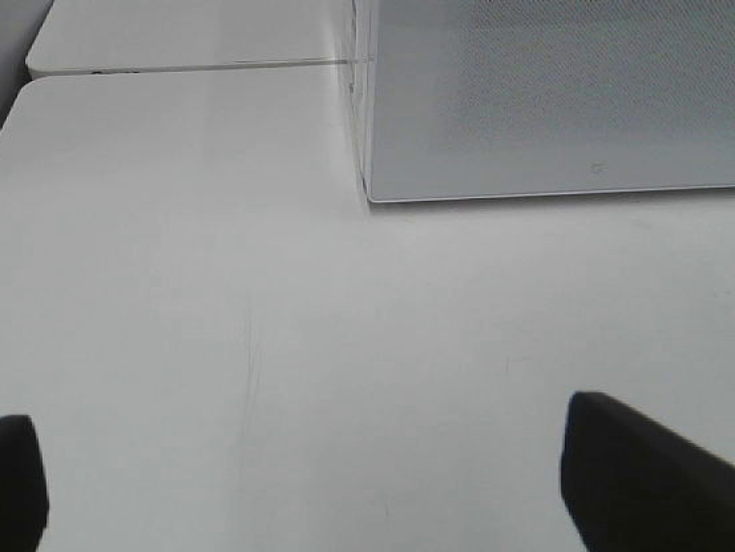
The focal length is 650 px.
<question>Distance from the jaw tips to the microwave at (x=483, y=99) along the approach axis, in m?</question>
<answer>~0.373 meters</answer>
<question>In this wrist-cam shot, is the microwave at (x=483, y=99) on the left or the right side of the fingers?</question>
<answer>right</answer>
